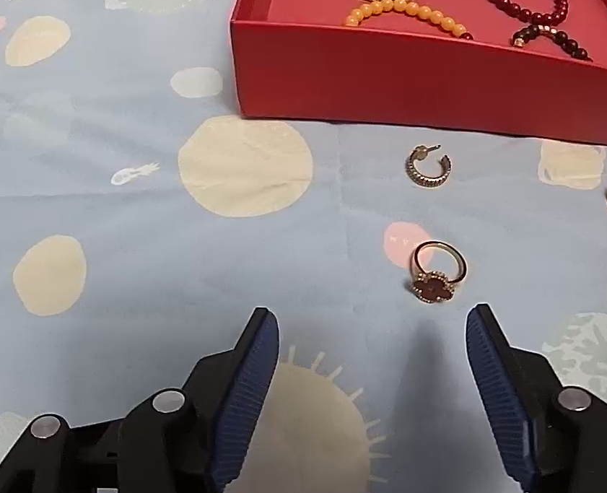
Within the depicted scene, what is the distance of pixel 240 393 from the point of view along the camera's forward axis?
93mm

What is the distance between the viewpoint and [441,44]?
0.137 metres

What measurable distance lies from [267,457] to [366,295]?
0.064 metres

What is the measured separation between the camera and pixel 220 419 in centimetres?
8.0

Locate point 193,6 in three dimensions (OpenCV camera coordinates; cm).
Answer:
(-6.6, -13.1, 21.7)

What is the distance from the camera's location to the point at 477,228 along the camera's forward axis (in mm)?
161

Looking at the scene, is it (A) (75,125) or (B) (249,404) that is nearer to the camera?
(B) (249,404)

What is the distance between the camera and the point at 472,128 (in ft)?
0.582

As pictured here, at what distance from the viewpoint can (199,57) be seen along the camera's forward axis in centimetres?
19.9

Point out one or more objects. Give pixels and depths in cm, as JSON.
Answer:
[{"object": "dark red stone", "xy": [437, 277], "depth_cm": 15.1}, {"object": "red box", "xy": [442, 89], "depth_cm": 15.7}]

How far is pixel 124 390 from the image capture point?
5.40 inches

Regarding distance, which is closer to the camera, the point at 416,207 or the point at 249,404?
the point at 249,404

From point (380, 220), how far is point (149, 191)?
90 mm

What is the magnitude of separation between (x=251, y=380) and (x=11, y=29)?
27.0 cm

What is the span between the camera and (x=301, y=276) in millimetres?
154

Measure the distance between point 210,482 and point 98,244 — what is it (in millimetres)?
115

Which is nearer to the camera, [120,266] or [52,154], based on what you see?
[120,266]

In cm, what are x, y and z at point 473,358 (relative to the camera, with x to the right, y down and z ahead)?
(4.5, 3.1, 11.1)
